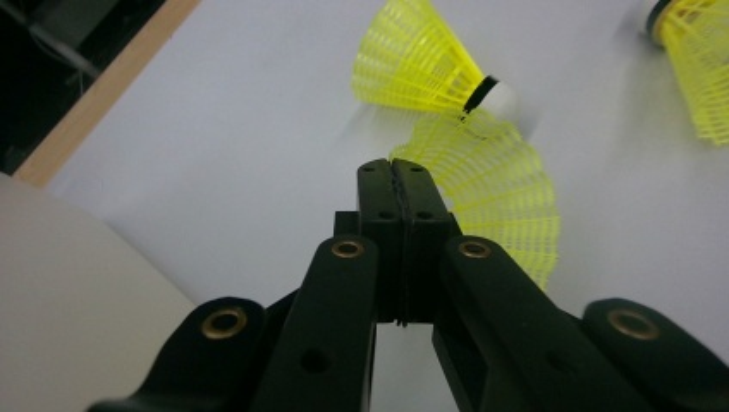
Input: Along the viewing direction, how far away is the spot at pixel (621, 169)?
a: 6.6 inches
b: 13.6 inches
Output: a
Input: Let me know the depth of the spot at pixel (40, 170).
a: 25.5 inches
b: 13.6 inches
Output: b
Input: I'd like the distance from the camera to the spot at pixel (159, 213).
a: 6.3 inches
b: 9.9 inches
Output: b
